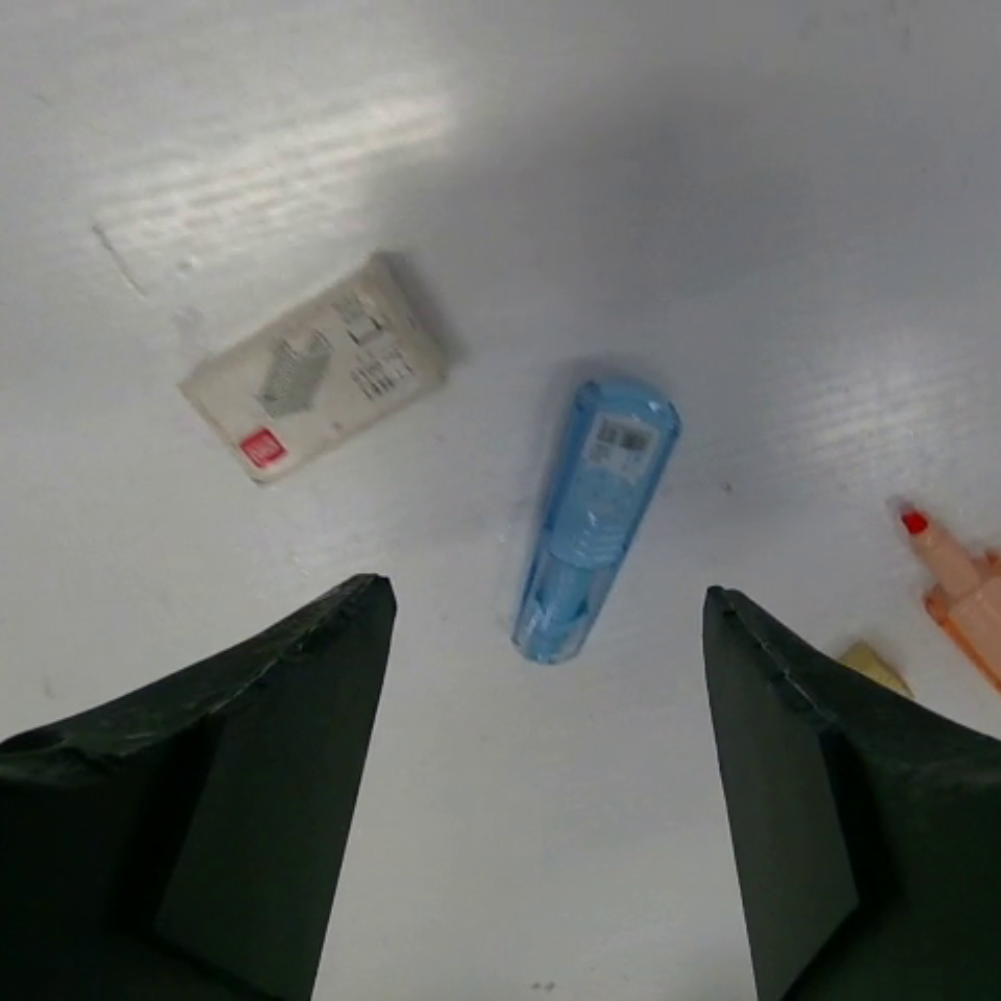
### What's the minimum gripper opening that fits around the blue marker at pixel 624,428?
2.4 centimeters

